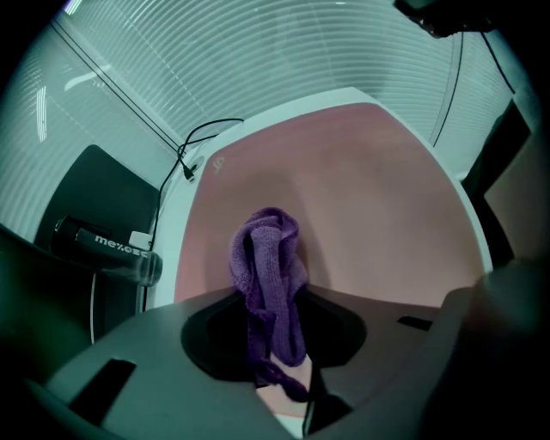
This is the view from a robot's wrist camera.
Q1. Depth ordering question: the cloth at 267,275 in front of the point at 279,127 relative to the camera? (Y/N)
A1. Y

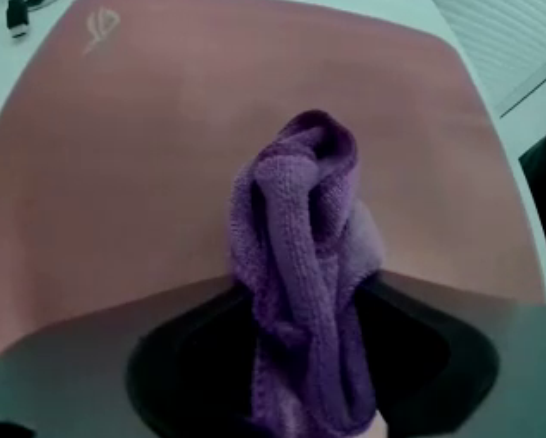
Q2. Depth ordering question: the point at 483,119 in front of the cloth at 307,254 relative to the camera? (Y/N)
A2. N

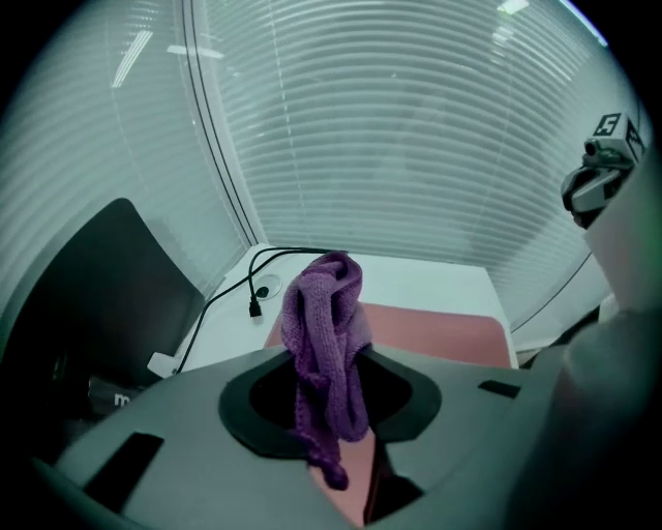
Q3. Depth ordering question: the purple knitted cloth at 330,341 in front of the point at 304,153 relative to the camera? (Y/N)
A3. Y

